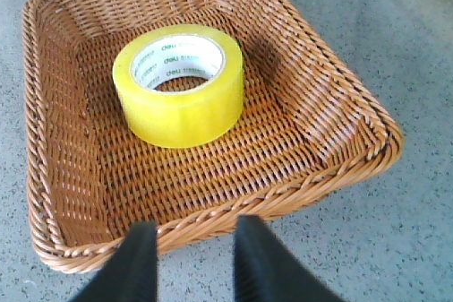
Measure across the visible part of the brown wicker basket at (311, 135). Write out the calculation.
True size ~ 23.8 cm
Opposite edges: (27, 139), (339, 59)
Apparent size = sqrt((339 - 27)**2 + (139 - 59)**2) = 322 px
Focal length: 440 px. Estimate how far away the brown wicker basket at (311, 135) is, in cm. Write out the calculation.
Distance = focal length * true size / apparent size = 440 * 23.8 / 322 = 32.5 cm
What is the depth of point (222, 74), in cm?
34.8
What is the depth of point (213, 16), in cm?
49.2
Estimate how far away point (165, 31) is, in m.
0.398
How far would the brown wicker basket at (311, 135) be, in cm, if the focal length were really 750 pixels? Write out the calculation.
Distance = focal length * true size / apparent size = 750 * 23.8 / 322 = 55.4 cm
